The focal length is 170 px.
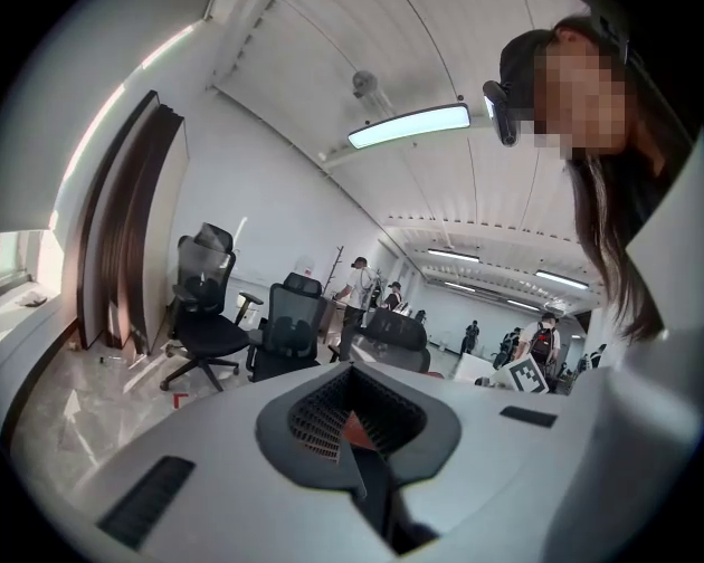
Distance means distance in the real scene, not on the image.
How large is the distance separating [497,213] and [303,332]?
3192 mm

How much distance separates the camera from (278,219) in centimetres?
229.8

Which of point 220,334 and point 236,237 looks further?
point 236,237

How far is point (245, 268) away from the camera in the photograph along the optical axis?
2095 millimetres

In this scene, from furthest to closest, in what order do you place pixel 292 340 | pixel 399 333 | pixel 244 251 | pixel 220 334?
1. pixel 244 251
2. pixel 292 340
3. pixel 220 334
4. pixel 399 333

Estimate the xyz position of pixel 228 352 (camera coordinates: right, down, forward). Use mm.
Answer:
(-844, 487, 955)

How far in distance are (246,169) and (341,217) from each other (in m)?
1.832

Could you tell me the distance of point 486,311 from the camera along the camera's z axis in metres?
4.347

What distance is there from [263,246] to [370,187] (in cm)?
218.2

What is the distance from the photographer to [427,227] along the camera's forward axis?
3.262 metres

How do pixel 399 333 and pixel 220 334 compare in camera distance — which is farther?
pixel 220 334

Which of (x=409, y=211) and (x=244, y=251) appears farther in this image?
(x=409, y=211)

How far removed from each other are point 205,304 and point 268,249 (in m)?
1.308

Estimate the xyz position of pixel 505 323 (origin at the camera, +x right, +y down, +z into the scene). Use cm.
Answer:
(463.8, 126.6, 400.5)

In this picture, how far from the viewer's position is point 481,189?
72.50 inches

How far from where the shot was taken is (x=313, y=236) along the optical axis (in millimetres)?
2790

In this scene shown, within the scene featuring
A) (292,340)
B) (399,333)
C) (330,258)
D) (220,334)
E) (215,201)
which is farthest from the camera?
(330,258)

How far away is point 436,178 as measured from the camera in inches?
81.40

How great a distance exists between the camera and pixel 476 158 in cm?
143.5

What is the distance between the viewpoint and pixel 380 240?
13.983 feet

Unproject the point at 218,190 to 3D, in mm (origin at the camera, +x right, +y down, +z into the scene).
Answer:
(-1646, -1129, 1613)

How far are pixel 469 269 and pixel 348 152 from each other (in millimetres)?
4528

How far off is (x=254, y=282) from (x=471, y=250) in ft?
14.855
